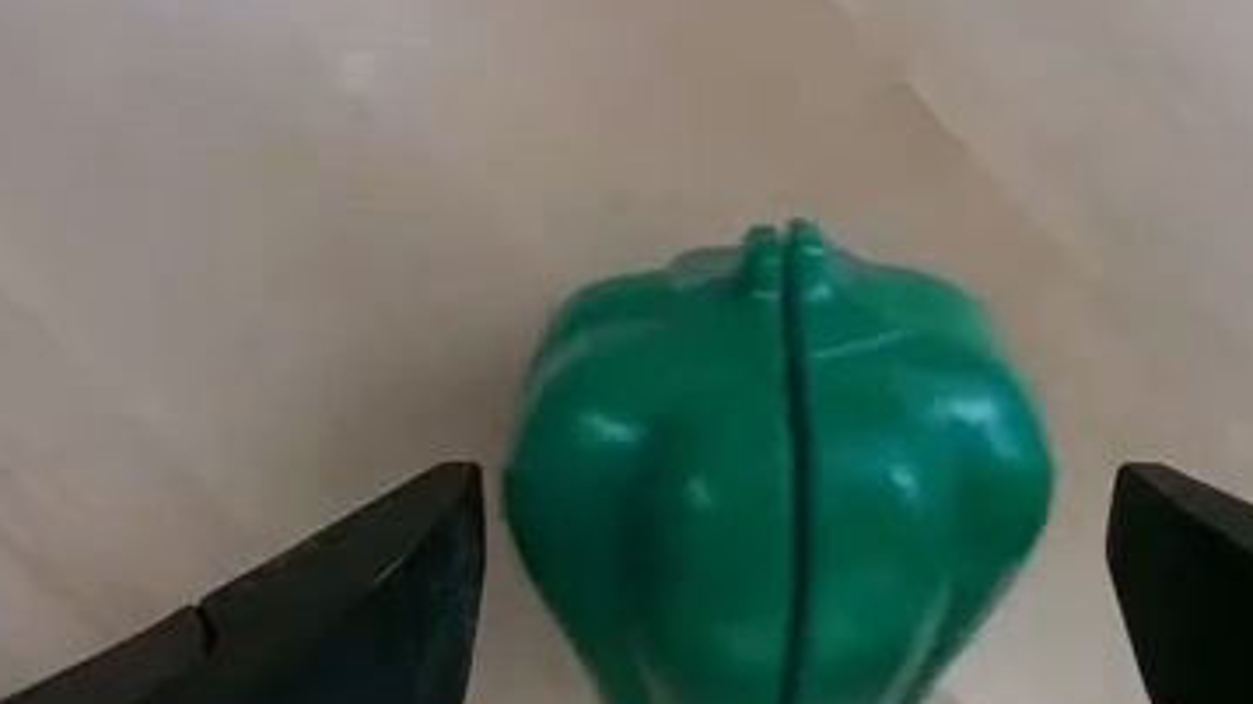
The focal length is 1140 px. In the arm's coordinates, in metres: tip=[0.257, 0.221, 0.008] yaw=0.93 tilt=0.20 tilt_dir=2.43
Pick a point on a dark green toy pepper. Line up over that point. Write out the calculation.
Dark green toy pepper: pixel (785, 467)
Where the gripper would land: (822, 522)
Gap right in the picture ≈ -0.005 m
Gap up in the picture ≈ 0.010 m
Picture right, in the arm's axes = (cos(yaw), sin(yaw)) = (cos(0.93), sin(0.93)) = (0.598, 0.802)
Picture up, in the arm's axes = (-sin(yaw), cos(yaw)) = (-0.802, 0.598)
Move = gap right · picture right + gap up · picture up = -0.005 · (0.598, 0.802) + 0.010 · (-0.802, 0.598) = (-0.011, 0.002) m
Goal = tip + move = (0.257, 0.221) + (-0.011, 0.002) = (0.246, 0.223) m
Distance to move = √((-0.011)² + 0.002²) = 0.011 m
Lined up to begin with (within 0.02 m)? 0.011 < 0.02, so yes
